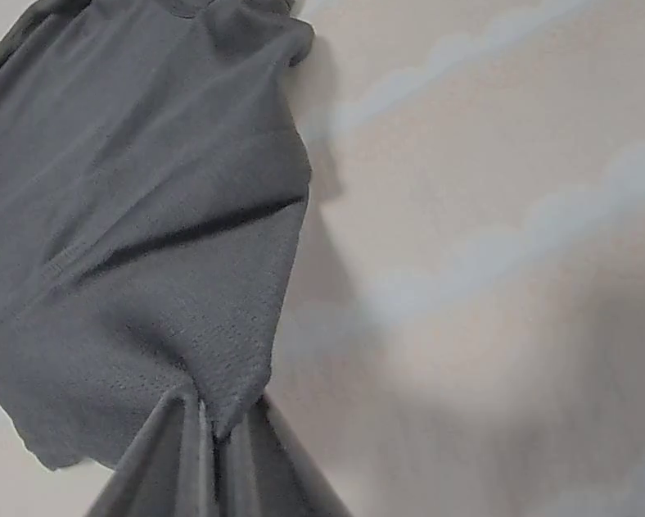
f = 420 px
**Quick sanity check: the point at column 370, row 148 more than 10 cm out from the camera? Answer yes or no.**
Yes.

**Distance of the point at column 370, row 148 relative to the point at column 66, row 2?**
Roughly 29.1 cm.

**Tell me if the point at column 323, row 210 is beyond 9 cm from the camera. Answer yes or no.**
Yes.

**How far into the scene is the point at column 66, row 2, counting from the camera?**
Roughly 25.7 cm.

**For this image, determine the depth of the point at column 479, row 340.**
Roughly 12.4 cm.

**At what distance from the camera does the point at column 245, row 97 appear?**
Roughly 15.7 cm.

